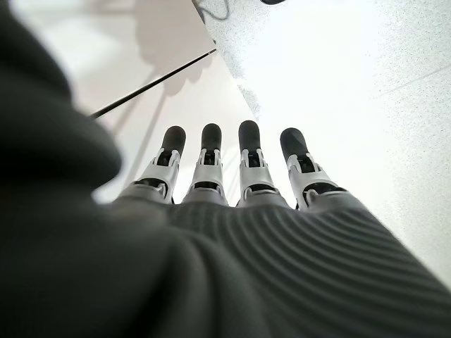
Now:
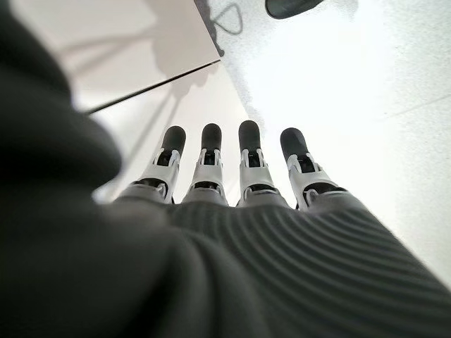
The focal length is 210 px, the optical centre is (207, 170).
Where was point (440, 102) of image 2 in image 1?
[432, 76]
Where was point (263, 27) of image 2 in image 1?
[257, 13]
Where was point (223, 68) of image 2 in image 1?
[218, 58]
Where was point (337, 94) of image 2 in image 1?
[331, 74]
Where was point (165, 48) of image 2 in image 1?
[163, 45]
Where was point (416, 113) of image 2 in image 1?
[409, 88]
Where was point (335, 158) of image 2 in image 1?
[332, 138]
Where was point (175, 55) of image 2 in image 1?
[172, 51]
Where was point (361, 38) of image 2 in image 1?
[352, 17]
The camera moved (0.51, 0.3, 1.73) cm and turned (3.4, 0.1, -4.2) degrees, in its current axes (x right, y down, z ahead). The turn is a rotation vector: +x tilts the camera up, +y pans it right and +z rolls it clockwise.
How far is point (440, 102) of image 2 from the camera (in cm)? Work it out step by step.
In image 1: (432, 76)
Lens distortion: too large to triangulate
Estimated depth ~ 37.1 cm
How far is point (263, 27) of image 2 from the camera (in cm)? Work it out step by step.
In image 1: (257, 13)
Lens distortion: small
Without the rotation = (257, 13) rotated by (-3.4, -0.1, 4.2) degrees = (265, 36)
Shift in y = 36 - 27 = 9 px, too small to triangulate
Estimated depth ~ 37.0 cm
